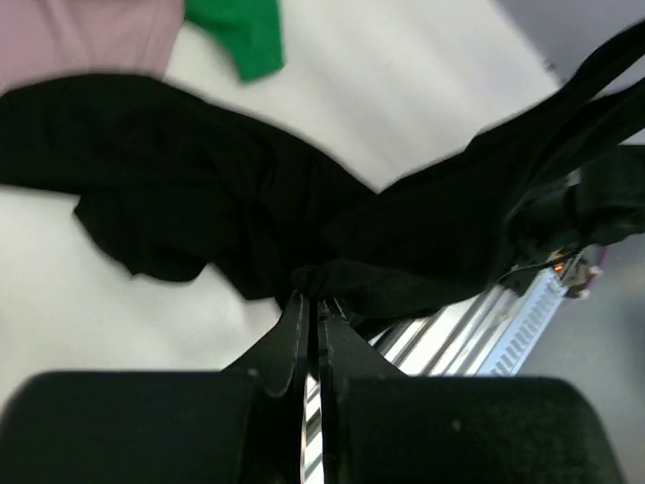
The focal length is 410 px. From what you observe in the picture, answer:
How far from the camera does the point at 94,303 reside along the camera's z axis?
1.034 feet

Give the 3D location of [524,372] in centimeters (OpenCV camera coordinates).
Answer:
(22.4, 14.5, 44.8)

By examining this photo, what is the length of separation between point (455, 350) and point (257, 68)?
352 millimetres

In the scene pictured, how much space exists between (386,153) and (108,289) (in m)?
0.31

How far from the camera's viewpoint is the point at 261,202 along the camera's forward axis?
35.3cm

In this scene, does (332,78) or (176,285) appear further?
(332,78)

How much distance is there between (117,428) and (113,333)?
325 mm

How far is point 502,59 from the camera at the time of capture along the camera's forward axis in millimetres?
572

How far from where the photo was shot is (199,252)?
1.039ft

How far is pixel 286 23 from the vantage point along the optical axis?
0.45 meters

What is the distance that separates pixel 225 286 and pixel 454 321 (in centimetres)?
24.2

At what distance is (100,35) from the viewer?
1.187ft

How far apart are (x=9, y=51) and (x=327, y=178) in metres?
0.29

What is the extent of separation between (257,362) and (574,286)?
0.54 metres

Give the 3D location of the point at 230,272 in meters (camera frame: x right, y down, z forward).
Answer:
(-0.079, 0.026, 0.352)

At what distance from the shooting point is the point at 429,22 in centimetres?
53.5

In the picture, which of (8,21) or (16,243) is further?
(8,21)

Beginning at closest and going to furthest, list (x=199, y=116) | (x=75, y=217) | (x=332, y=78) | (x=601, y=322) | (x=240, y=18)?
1. (x=75, y=217)
2. (x=199, y=116)
3. (x=240, y=18)
4. (x=332, y=78)
5. (x=601, y=322)

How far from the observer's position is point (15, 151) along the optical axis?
0.945 ft

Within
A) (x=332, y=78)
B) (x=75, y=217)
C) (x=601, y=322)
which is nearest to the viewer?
(x=75, y=217)

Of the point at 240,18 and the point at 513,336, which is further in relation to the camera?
the point at 513,336

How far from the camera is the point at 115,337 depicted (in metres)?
0.32

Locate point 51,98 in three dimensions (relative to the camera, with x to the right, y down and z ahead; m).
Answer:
(-0.205, -0.108, 0.306)
